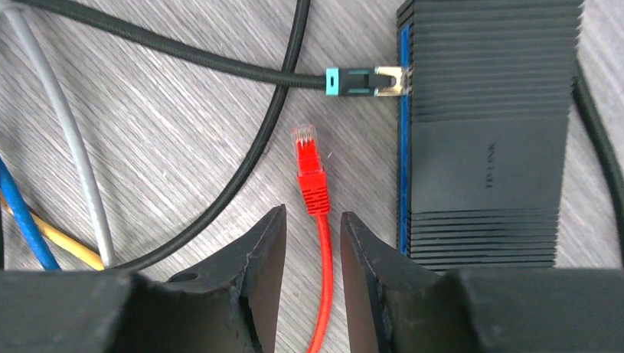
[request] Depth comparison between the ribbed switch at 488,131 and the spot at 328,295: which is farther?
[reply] The farther one is the spot at 328,295.
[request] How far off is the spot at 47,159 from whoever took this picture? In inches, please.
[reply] Somewhere near 6.8 inches.
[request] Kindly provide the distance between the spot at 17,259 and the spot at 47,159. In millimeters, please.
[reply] About 61 millimeters apart.
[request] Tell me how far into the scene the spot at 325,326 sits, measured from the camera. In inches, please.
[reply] The depth is 7.1 inches.
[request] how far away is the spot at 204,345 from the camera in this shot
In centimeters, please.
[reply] It's 5.6 centimeters away.
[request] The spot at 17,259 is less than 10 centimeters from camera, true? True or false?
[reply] False
